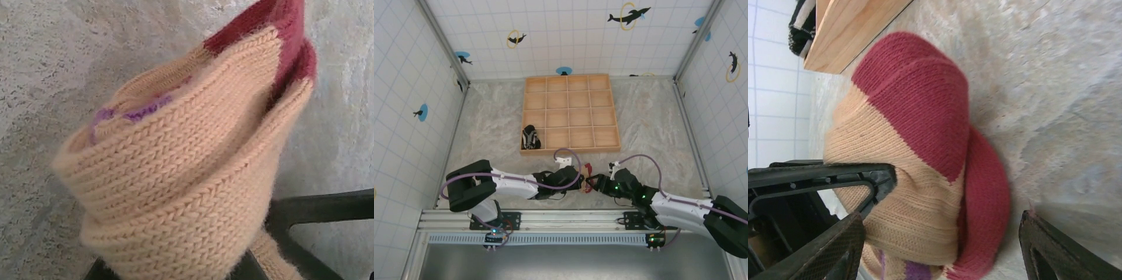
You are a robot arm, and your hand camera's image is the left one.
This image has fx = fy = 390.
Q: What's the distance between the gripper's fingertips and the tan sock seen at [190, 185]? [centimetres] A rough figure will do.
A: Approximately 4 cm.
